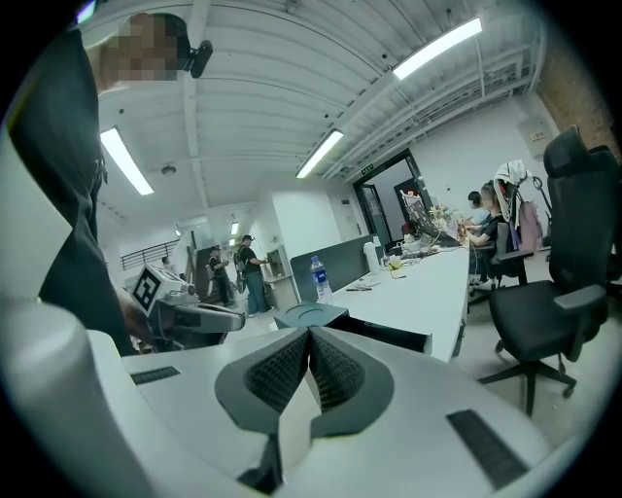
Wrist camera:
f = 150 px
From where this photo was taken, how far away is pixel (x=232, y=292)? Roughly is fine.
351 centimetres
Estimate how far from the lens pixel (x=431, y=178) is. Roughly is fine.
249 centimetres
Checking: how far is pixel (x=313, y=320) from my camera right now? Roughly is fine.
39 centimetres
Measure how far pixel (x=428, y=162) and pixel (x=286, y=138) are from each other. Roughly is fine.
304 centimetres
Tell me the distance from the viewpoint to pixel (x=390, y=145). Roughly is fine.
271 centimetres
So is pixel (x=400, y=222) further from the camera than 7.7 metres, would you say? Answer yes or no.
No
